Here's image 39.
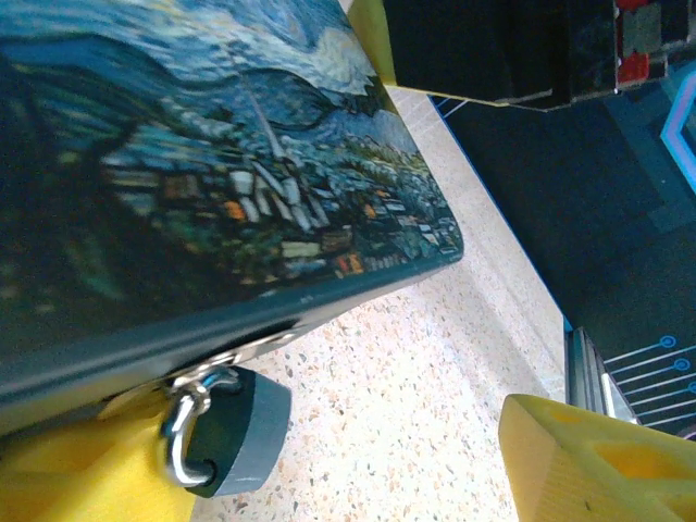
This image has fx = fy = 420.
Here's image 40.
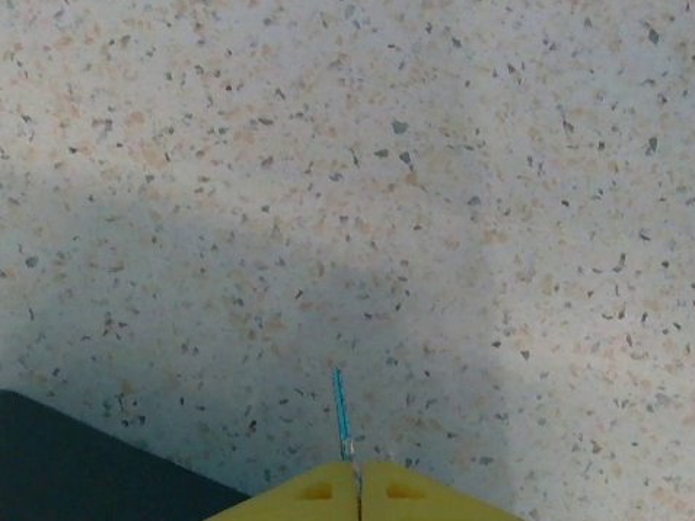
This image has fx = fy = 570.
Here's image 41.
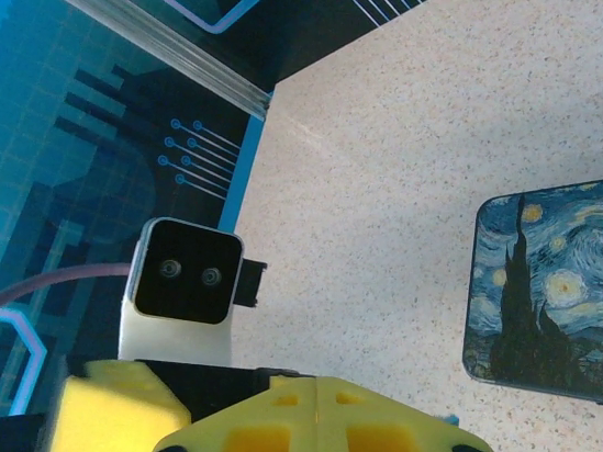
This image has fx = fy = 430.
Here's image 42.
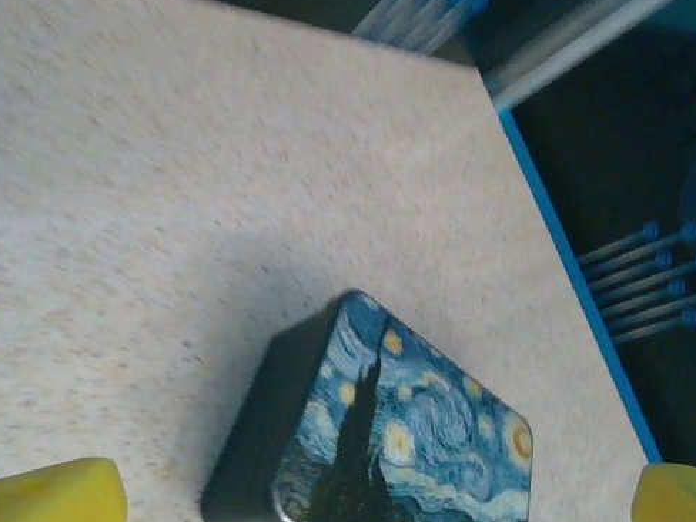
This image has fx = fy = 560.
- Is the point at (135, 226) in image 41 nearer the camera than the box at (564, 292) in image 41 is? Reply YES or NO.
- NO
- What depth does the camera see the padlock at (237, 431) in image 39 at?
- Estimated at 3.4 inches.
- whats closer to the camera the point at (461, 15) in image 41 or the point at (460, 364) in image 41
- I'd say the point at (460, 364) in image 41.
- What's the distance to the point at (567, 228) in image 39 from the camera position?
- Maybe 23.2 inches.
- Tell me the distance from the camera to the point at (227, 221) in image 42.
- 14.3 inches from the camera.
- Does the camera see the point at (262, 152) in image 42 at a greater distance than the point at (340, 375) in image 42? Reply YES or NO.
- YES
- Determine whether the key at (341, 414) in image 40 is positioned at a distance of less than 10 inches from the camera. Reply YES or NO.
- YES
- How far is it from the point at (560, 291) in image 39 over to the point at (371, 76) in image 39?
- approx 23.4 inches
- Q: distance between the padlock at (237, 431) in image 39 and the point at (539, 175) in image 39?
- Around 23.6 inches, point to point.
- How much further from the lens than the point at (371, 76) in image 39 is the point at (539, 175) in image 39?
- The point at (539, 175) in image 39 sits 18.7 inches further back.
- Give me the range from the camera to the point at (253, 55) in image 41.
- That's 30.6 inches.
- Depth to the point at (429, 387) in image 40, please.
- Roughly 6.1 inches from the viewpoint.
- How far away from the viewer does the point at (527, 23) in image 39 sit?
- The point at (527, 23) in image 39 sits about 4.5 inches away.
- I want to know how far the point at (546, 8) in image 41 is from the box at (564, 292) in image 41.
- Straight line: 12.7 inches.
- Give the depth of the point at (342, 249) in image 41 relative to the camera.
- I'd estimate 20.5 inches.
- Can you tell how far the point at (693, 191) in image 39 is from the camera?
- It's roughly 20.3 inches from the lens.
